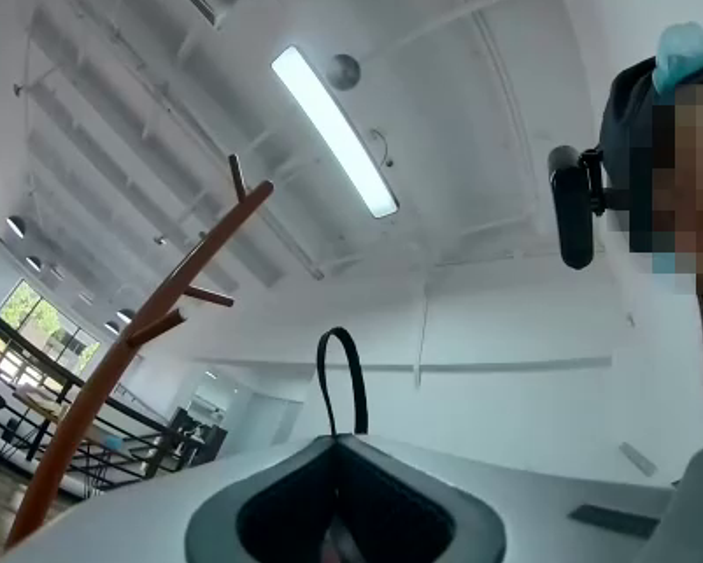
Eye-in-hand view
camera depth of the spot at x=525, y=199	1.84m
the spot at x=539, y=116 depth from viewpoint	1.31m
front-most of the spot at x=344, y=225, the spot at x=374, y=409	the spot at x=374, y=409
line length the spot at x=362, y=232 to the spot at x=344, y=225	0.19m
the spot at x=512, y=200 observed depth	1.92m
